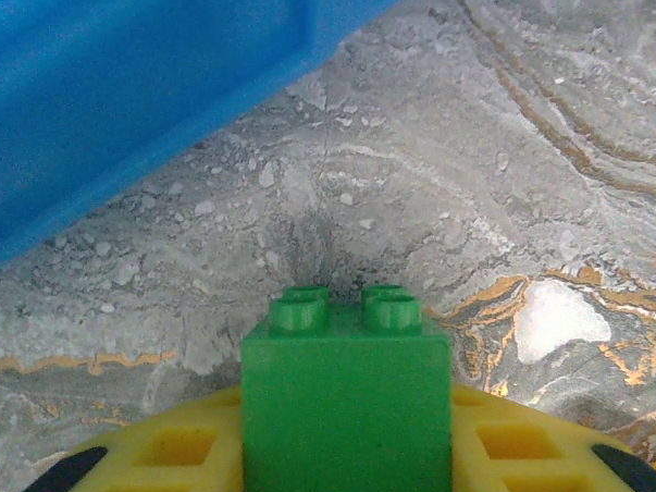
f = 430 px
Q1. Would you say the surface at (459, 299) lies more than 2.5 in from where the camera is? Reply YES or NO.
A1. YES

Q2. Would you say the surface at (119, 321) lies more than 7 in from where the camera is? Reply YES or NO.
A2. NO

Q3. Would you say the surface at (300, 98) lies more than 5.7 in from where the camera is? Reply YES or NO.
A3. NO

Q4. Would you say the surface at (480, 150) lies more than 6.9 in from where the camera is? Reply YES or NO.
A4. NO

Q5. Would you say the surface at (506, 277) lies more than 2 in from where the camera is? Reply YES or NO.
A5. YES

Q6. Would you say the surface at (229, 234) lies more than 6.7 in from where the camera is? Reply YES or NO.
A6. NO

